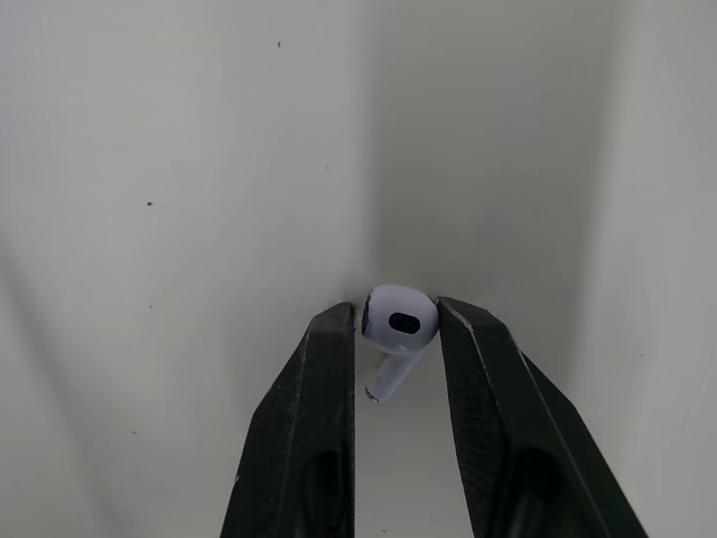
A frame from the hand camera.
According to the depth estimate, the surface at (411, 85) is 8 cm from the camera.
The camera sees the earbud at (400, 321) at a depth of 9 cm.
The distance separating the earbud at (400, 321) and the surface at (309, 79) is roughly 5 cm.
